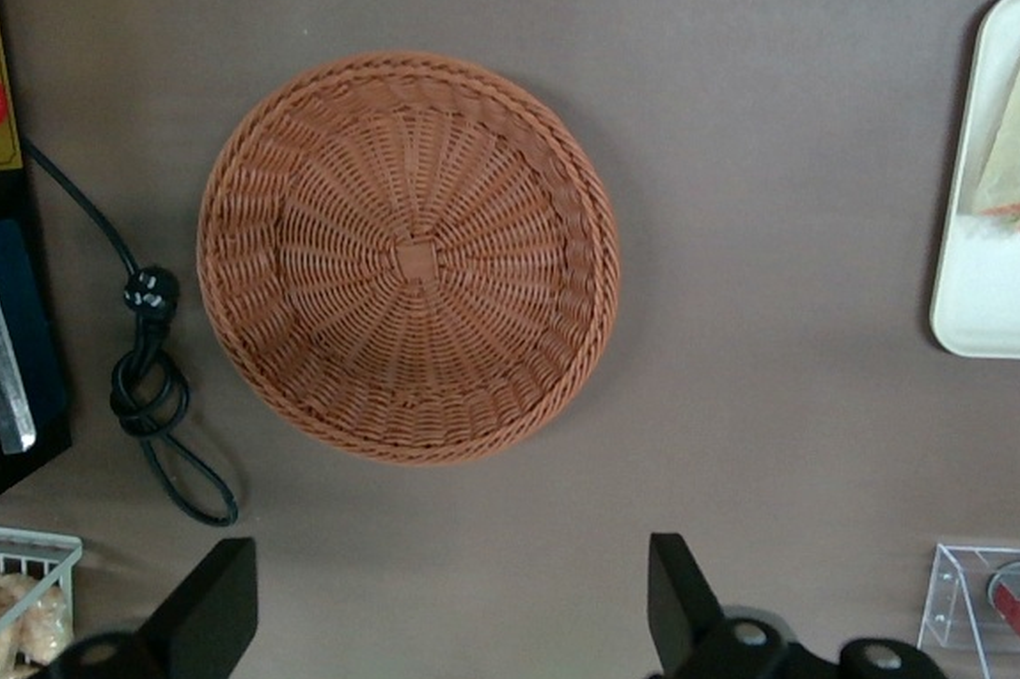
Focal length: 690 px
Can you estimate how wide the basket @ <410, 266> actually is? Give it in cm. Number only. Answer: 29.4
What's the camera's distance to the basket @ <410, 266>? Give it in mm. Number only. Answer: 523
